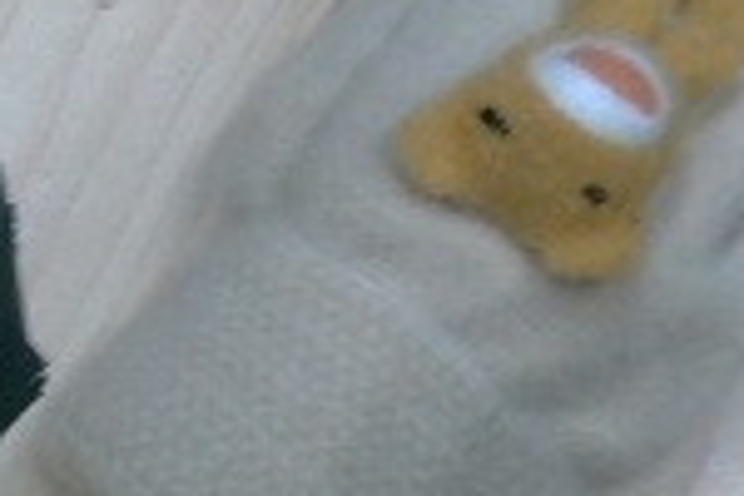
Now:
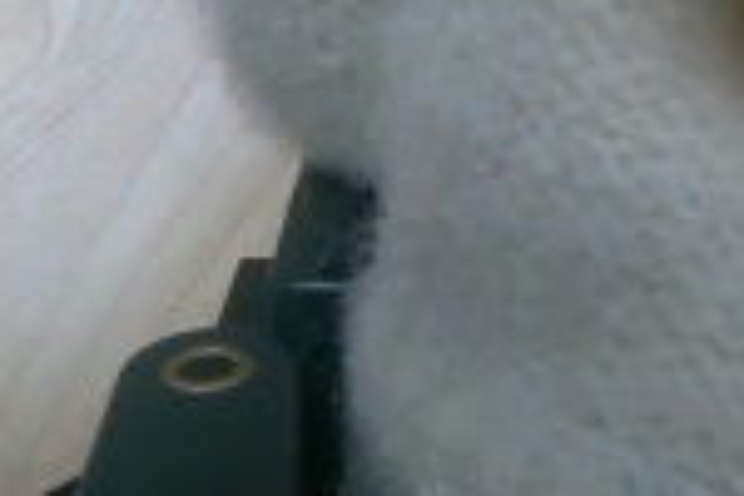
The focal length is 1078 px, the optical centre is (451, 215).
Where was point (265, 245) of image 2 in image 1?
out of view
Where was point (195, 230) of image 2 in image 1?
out of view
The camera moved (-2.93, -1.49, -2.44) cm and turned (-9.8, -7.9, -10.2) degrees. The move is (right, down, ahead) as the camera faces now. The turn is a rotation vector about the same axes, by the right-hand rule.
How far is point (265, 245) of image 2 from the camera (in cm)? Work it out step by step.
Same point in image 1: out of view, so can't triangulate
Depth by eye ≈ 22.0 cm
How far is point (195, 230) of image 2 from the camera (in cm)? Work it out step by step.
Same point in image 1: out of view, so can't triangulate
Depth by eye ≈ 22.0 cm
